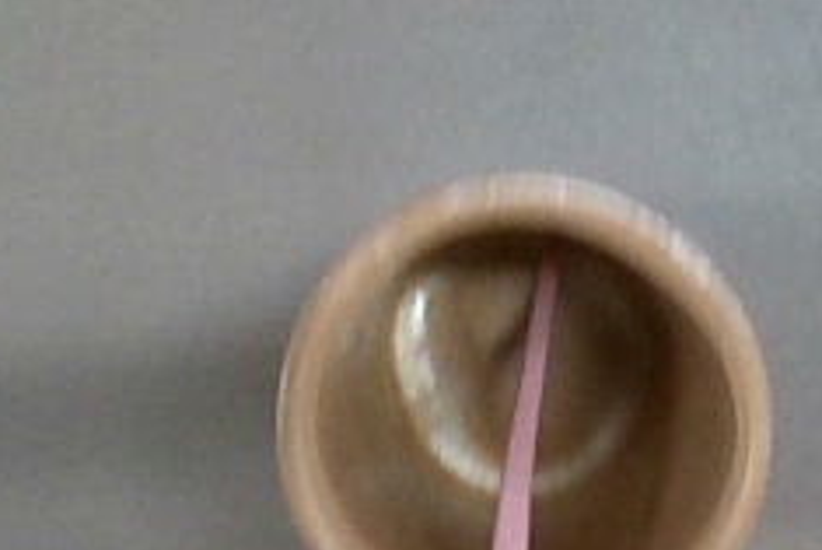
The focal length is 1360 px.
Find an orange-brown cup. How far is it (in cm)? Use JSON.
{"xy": [400, 366], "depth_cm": 34.1}
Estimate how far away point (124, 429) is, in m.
0.354
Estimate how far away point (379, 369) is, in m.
0.331
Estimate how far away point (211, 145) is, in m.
0.342
